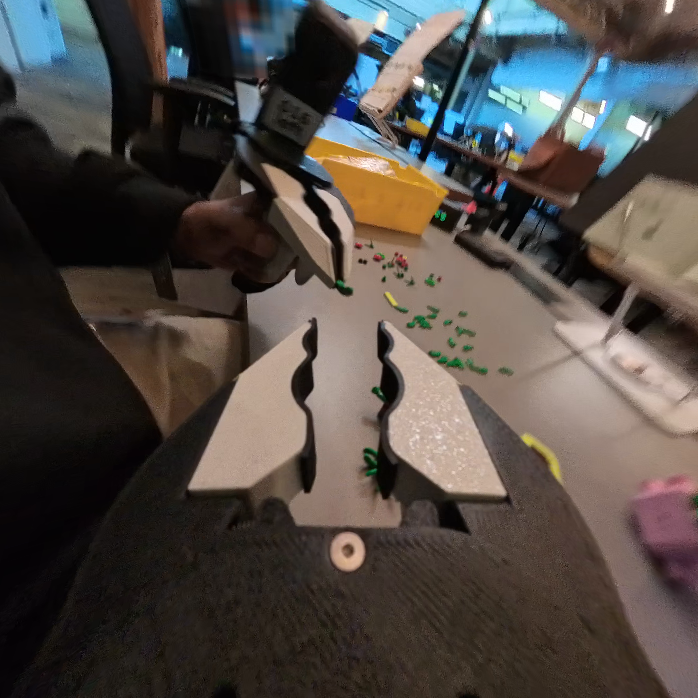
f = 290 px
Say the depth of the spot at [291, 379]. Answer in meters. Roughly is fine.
About 0.09m
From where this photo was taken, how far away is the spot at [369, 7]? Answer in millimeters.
About 4570mm
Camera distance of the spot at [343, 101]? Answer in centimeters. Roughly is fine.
About 182cm
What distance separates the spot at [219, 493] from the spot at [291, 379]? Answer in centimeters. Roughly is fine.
About 4cm
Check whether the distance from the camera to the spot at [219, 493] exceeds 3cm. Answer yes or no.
Yes
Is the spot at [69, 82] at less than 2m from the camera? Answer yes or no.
No
